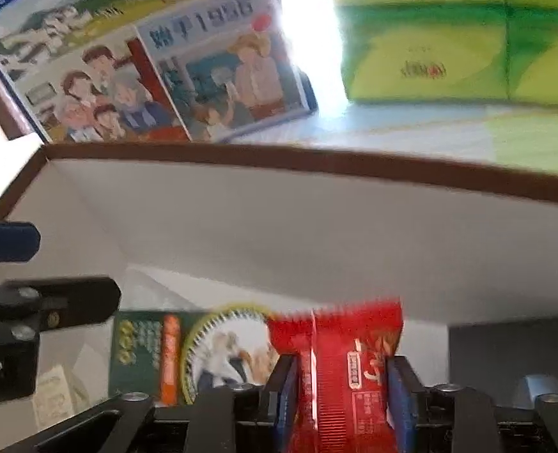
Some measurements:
Is the red candy packet located at [344, 386] located more distant from the camera compared to the black box located at [540, 361]? (Y/N) -> N.
Is the brown-rimmed white box located at [344, 231] located more distant from the camera compared to the spot at [21, 425]? (Y/N) -> N.
Is the spot at [204, 96] located more distant from the camera compared to the blue milk carton located at [120, 1]? (Y/N) -> Y.
Is the spot at [32, 425] located more distant from the camera compared to the spot at [117, 276]? (Y/N) -> N.
Is the spot at [333, 108] located more distant from the camera compared to the spot at [151, 312]? (Y/N) -> Y.
Is the spot at [4, 381] located more distant from the camera compared to the green lip-balm card located at [190, 354]? (Y/N) -> N.
Give me the direct distance from the spot at [333, 108] to the red candy packet located at [344, 386]. [cm] No need to be exact. -> 30 centimeters.
If you measured straight from the green lip-balm card located at [190, 354] to the black box located at [540, 361] with a ruler, what would you get? [cm] No need to be exact. -> 16 centimeters.
